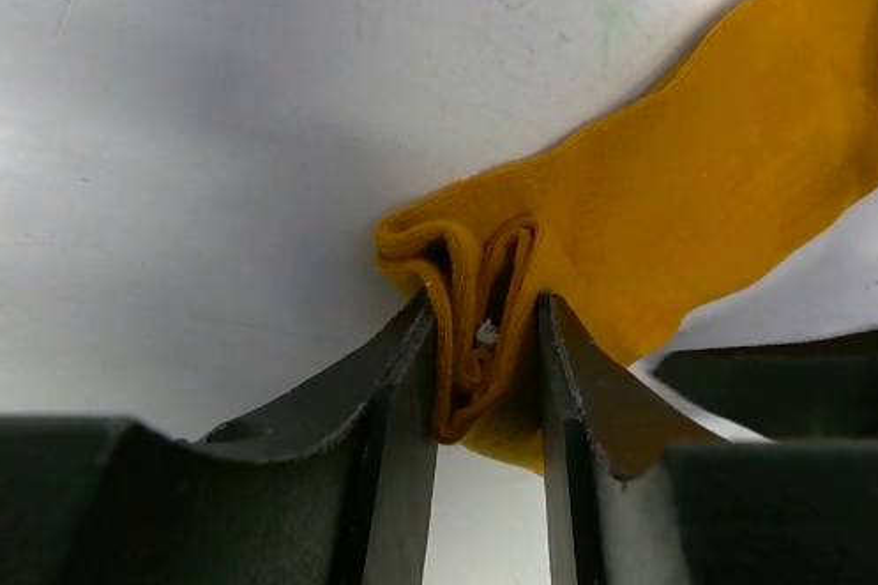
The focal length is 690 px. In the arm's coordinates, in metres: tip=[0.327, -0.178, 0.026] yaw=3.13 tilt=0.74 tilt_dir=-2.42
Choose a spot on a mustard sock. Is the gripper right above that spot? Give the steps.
Mustard sock: at (818, 91)
Going straight down, the gripper lands at: (492, 305)
Error right in the picture ≈ 0.111 m
Error up in the picture ≈ 0.033 m
Picture right, in the arm's axes = (cos(yaw), sin(yaw)) = (cos(3.13), sin(3.13)) = (-1.000, 0.012)
Picture up, in the arm's axes = (-sin(yaw), cos(yaw)) = (-0.012, -1.000)
Move = error right × picture right + error up × picture up = 0.111 × (-1.000, 0.012) + 0.033 × (-0.012, -1.000) = (-0.111, -0.032) m
Goal = tip + move = (0.327, -0.178) + (-0.111, -0.032) = (0.216, -0.210) m
Distance to move = √((-0.111)² + (-0.032)²) = 0.116 m
Lined up (within 0.02 m)? 0.116 ≥ 0.02, so no
